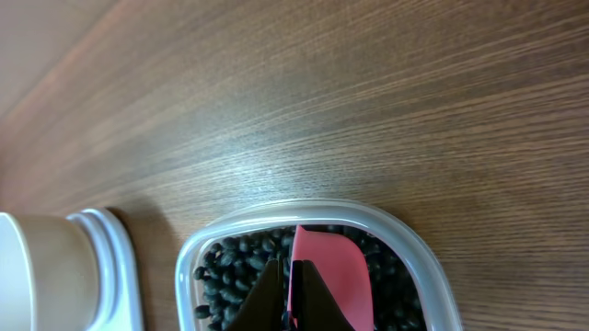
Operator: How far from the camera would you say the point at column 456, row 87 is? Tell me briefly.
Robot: Looks like 170mm.
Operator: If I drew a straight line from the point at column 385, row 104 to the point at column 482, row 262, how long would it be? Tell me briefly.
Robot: That's roughly 107mm.
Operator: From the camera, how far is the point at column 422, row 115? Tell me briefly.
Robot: It's about 179mm away.
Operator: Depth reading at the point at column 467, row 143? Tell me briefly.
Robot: Roughly 167mm.
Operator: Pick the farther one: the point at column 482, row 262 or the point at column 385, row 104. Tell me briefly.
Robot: Looks like the point at column 385, row 104.
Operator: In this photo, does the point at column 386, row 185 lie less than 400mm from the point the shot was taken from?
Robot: yes
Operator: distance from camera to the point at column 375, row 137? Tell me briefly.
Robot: I'd estimate 195mm.
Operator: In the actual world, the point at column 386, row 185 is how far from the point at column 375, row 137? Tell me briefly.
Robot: Best guess: 32mm.
